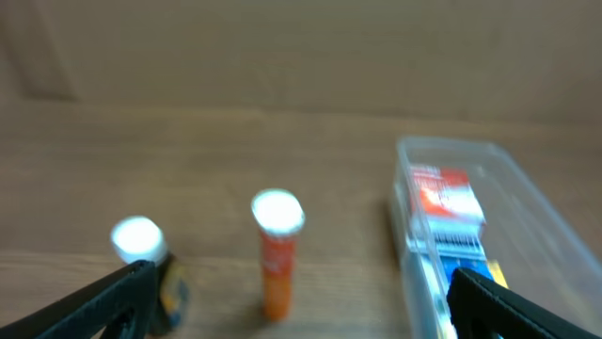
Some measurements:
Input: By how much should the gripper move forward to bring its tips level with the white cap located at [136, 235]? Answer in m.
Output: 0.109 metres
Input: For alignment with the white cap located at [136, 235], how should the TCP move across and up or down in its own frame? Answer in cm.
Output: 12.2 centimetres left, then 7.0 centimetres down
